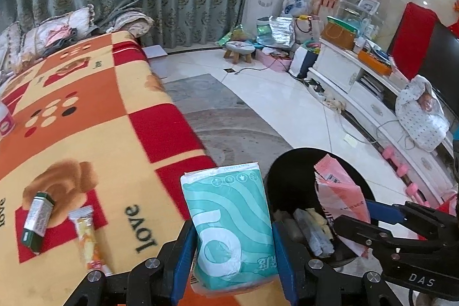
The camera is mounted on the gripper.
> the teal tissue pack @ (226,201) how wide
(A) 23 mm
(B) 42 mm
(C) 76 mm
(D) 13 mm
(B)
> Who is nearer to the camera, the teal tissue pack @ (226,201) or the small stool @ (239,49)?
(A) the small stool
(B) the teal tissue pack
(B)
